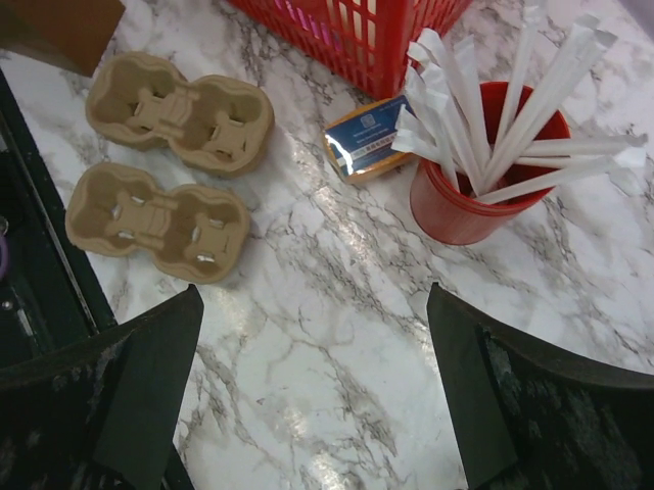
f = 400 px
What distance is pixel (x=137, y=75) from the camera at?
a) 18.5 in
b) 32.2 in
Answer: a
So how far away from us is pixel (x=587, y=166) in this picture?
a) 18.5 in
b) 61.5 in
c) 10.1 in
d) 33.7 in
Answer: c
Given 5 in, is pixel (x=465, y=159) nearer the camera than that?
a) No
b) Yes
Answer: a
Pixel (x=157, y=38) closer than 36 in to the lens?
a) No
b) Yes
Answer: b
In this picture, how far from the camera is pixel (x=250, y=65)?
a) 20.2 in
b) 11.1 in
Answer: a
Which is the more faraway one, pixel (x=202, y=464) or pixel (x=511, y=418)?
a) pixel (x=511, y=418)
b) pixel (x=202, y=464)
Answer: b
